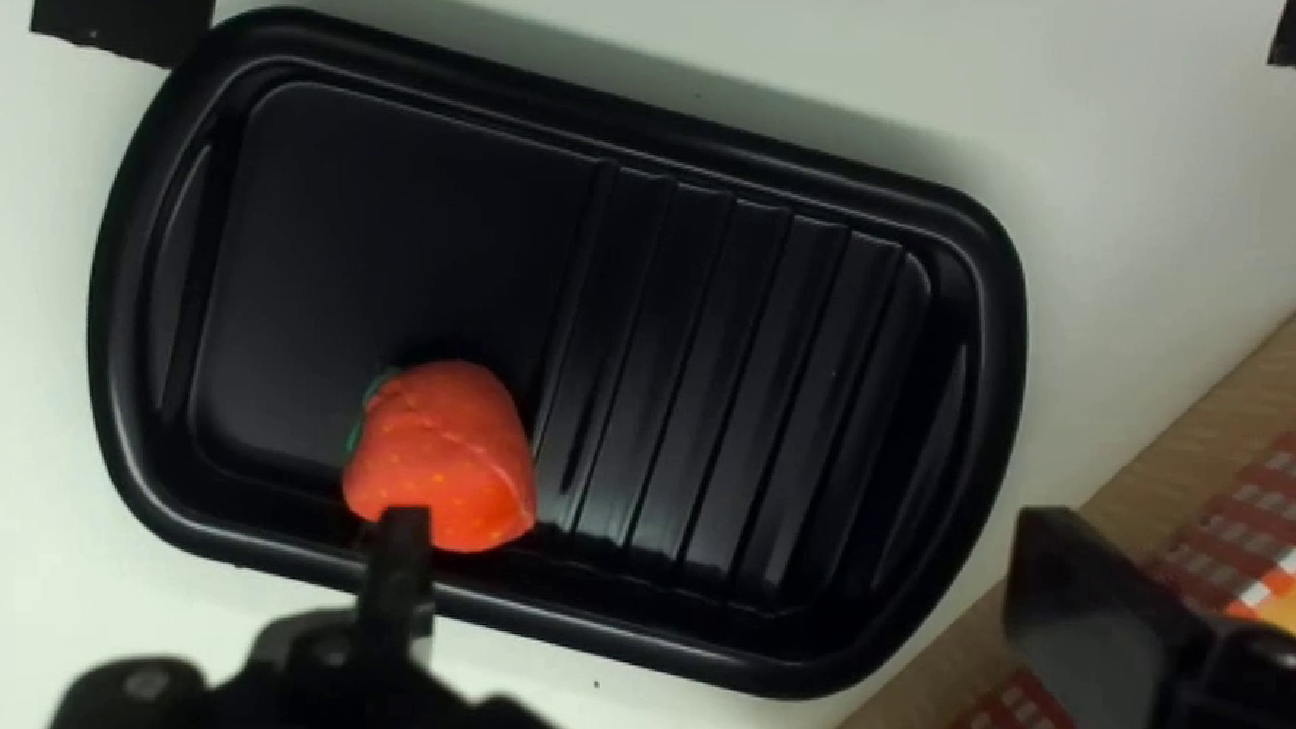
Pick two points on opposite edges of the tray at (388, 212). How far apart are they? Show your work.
Actual size ≈ 26.2 cm
Opposite edges: (97, 240), (998, 489)
Size in pixels = √((998 - 97)² + (489 - 240)²) = 935 px
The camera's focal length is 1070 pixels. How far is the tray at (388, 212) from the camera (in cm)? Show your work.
Depth = focal length · actual size / size in pixels = 1070 · 26.2 / 935 = 30.0 cm
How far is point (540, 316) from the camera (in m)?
0.32
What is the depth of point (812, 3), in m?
0.30
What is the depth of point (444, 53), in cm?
27.8
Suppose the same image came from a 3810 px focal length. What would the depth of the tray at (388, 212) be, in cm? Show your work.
Depth = focal length · actual size / size in pixels = 3810 · 26.2 / 935 = 106.8 cm
